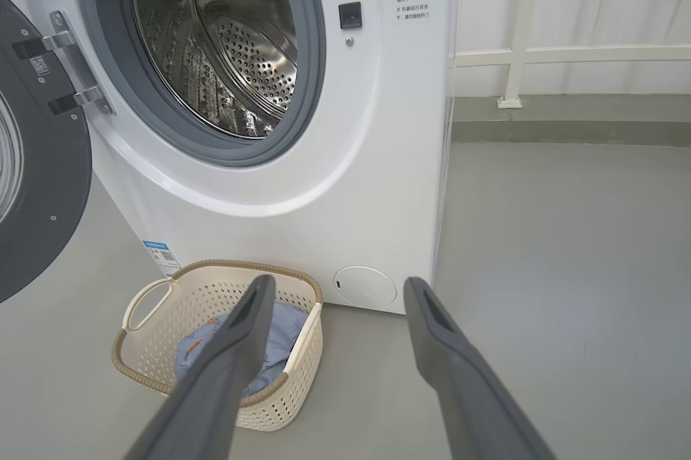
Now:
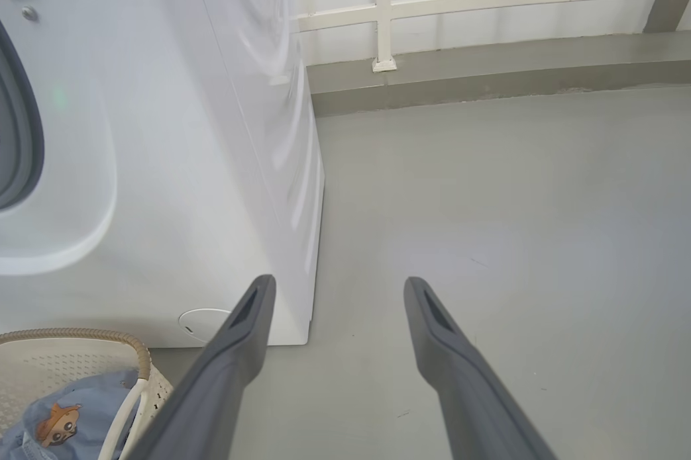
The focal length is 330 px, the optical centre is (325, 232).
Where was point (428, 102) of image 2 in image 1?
[549, 141]
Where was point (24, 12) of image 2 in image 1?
[347, 40]
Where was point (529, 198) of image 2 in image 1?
[650, 238]
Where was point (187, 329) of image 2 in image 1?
[337, 284]
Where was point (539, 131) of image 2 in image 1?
[666, 180]
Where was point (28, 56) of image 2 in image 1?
[333, 68]
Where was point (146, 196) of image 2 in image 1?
[369, 168]
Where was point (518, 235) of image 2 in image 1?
[636, 268]
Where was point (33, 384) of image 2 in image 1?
[212, 305]
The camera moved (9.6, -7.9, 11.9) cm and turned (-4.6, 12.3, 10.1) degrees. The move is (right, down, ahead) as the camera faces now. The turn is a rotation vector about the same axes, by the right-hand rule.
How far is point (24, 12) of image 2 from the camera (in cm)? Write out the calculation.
In image 1: (347, 40)
Lens distortion: too large to triangulate
Estimated depth ~ 18.4 cm
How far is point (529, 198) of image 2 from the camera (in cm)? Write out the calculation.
In image 1: (650, 238)
Lens distortion: too large to triangulate
Estimated depth ~ 62.8 cm
